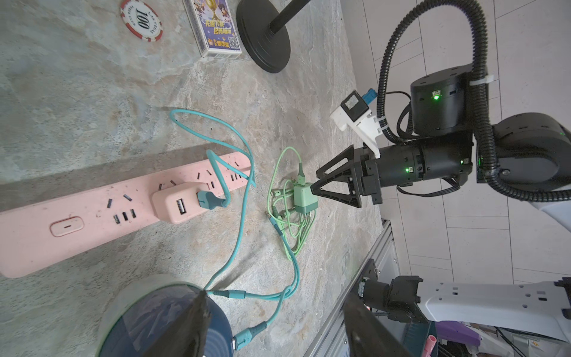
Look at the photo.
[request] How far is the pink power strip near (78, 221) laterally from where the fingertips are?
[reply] 15.5 cm left.
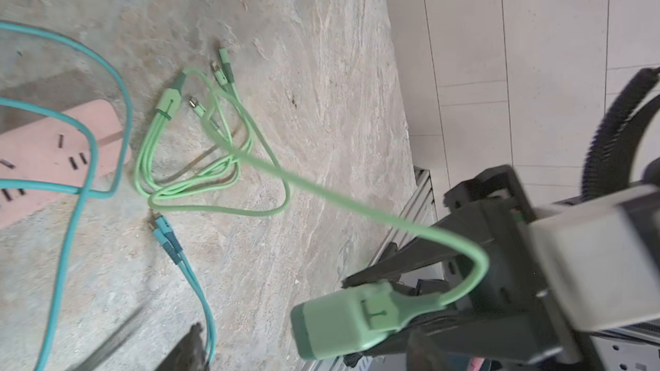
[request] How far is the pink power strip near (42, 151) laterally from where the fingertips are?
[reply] 15.2 cm left.
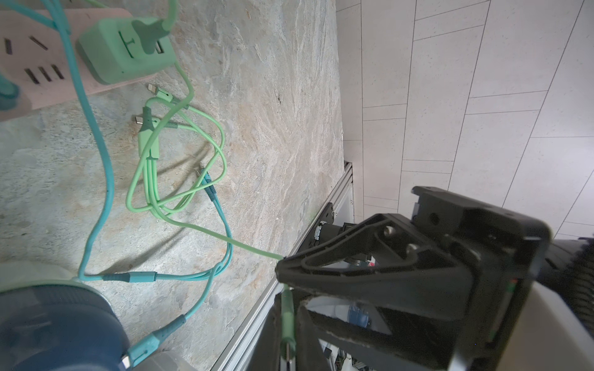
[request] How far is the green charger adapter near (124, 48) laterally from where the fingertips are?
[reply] 9.5 cm left.
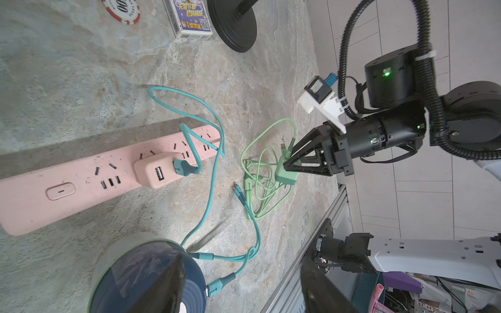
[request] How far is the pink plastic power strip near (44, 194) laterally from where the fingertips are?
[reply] 16.7 cm left.
